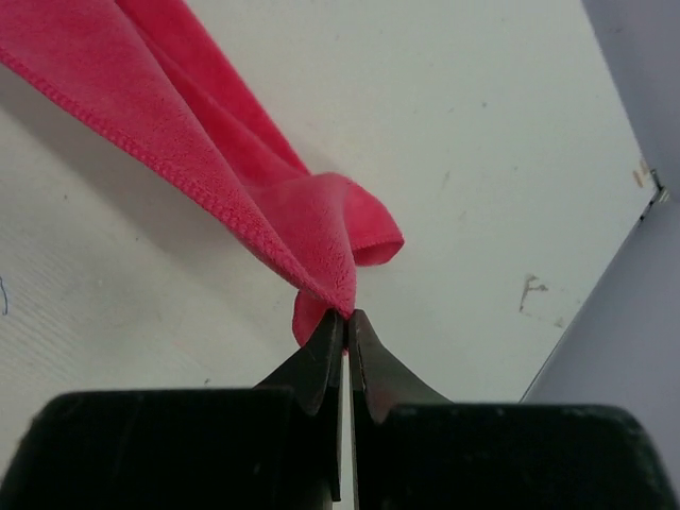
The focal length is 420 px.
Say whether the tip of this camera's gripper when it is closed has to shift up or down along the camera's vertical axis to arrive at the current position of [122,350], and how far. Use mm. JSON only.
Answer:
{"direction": "down", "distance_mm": 41}

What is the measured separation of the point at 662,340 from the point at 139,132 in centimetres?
56.6

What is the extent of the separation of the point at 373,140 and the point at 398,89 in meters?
0.05

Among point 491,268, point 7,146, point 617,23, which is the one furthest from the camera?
point 617,23

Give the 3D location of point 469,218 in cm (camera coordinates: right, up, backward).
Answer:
(11.8, 4.2, -40.8)

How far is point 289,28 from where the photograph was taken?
0.30 m

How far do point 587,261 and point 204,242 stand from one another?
1.477 ft

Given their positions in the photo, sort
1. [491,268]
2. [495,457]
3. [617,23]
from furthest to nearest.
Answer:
[617,23], [491,268], [495,457]

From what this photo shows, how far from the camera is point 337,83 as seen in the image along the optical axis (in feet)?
1.07

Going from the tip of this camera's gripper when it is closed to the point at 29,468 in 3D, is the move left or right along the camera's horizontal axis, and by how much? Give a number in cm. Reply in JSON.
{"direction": "left", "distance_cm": 2.2}

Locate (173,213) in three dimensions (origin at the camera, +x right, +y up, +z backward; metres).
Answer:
(-0.118, 0.033, -0.281)

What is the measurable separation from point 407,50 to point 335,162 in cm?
11.8

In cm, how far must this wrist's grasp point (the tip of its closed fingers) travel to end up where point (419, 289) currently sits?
24.9

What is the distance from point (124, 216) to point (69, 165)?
1.64 inches

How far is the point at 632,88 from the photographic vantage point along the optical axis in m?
0.51

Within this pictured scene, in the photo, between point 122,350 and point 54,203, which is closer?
point 54,203

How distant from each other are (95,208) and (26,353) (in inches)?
3.80

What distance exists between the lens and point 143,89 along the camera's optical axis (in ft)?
0.69

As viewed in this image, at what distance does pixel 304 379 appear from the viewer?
80 mm

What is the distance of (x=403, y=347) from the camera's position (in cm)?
38.9

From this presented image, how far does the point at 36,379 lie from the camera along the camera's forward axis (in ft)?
0.84

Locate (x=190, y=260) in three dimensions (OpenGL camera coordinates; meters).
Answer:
(-0.110, 0.001, -0.290)

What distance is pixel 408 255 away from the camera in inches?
14.92

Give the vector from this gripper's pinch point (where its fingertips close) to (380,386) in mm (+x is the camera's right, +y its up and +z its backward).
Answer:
(7, -5, 73)

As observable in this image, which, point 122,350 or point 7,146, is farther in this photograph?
point 122,350

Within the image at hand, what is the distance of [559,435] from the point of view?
32mm

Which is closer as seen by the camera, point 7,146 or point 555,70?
point 7,146
